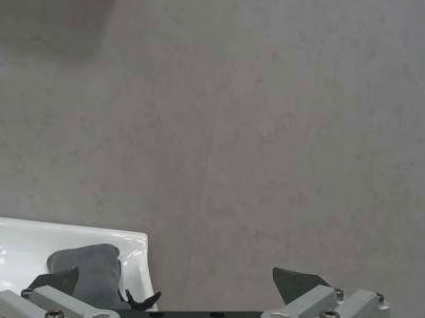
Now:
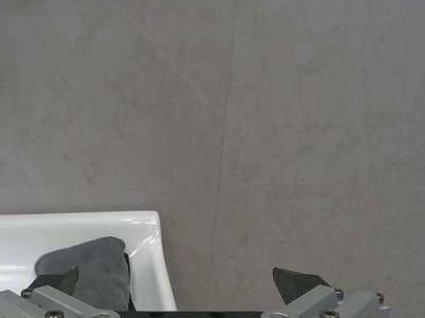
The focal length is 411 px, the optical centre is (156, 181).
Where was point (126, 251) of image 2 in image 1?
[119, 258]
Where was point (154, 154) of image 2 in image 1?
[149, 189]
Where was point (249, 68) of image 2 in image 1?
[225, 134]
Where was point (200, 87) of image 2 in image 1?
[189, 143]
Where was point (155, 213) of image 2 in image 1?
[145, 234]
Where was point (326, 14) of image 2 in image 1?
[282, 103]
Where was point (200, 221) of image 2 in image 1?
[179, 249]
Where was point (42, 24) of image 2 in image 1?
[83, 85]
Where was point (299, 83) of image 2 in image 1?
[261, 149]
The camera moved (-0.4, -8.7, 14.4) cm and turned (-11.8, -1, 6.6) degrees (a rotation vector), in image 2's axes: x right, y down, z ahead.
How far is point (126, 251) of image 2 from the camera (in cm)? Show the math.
Match in image 1: (119, 258)
Lens distortion: small
Corrected for the turn = (119, 258) rotated by (11.8, 1, -6.6) degrees = (131, 176)
Shift in y = 176 - 251 = -75 px
Pixels from centre = 176 - 181 = -5 px
Depth = (focal length * move down - pixels from centre * move ahead) / shift = (411 * (-8.7) - (-5) * 14.4) / (-75) = (-3575.7 - (-72)) / (-75) = -3503.7 / (-75) = 46.7 cm
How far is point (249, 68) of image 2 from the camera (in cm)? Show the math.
Match in image 1: (225, 134)
Lens distortion: small
Corrected for the turn = (225, 134) rotated by (11.8, 1, -6.6) degrees = (225, 36)
Shift in y = 36 - 68 = -32 px
Pixels from centre = 36 - 181 = -145 px
Depth = (focal length * move down - pixels from centre * move ahead) / shift = (411 * (-8.7) - (-145) * 14.4) / (-32) = (-3575.7 - (-2088)) / (-32) = -1487.7 / (-32) = 46.5 cm
